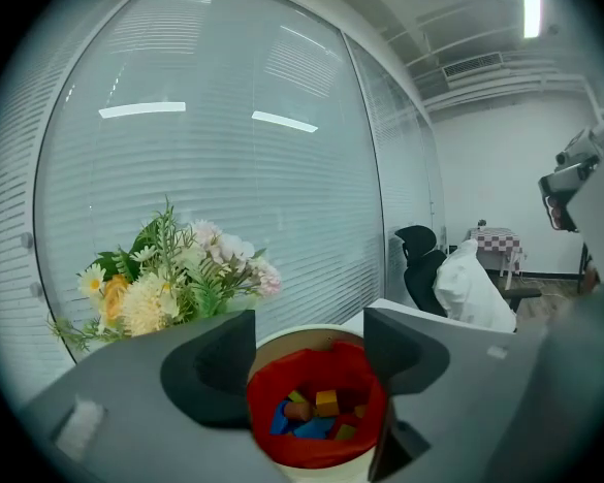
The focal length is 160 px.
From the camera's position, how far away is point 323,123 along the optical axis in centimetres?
44.7

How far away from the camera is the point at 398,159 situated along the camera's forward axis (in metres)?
0.75

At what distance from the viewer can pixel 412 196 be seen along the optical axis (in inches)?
34.38

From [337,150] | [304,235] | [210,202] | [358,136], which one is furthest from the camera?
[358,136]

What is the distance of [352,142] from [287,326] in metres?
0.69

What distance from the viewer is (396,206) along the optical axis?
0.73 m

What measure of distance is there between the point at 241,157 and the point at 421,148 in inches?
65.39

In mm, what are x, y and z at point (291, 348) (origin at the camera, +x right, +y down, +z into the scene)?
(-18, 162, 212)

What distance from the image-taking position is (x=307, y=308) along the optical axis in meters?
0.45

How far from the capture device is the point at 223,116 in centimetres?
28.8

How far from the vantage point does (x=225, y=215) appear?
0.32m

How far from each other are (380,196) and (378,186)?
1.89 inches

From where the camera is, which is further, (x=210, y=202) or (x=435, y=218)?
(x=435, y=218)

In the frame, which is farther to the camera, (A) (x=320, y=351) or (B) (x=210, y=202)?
(B) (x=210, y=202)

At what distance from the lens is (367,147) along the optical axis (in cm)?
57.9

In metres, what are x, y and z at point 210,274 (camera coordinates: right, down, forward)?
(-0.096, 0.034, 0.151)

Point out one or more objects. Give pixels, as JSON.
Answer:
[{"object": "container", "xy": [319, 472]}]

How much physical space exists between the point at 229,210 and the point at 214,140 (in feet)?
0.54
